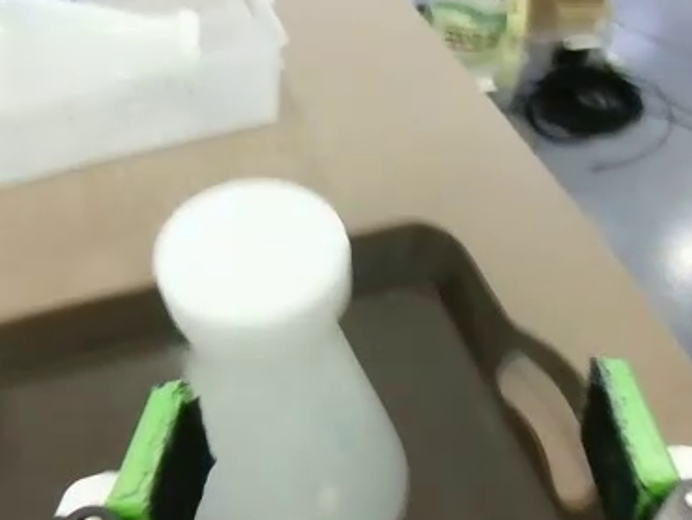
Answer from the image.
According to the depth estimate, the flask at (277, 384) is one hundred eighty-five millimetres from the camera.
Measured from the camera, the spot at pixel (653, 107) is one thousand nine hundred thirty-five millimetres away.
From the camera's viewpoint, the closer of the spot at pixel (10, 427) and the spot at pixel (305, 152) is the spot at pixel (10, 427).
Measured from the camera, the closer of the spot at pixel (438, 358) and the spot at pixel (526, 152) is the spot at pixel (438, 358).
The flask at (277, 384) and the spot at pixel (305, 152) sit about three hundred eight millimetres from each other.
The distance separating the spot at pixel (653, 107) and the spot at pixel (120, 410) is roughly two thousand five millimetres.
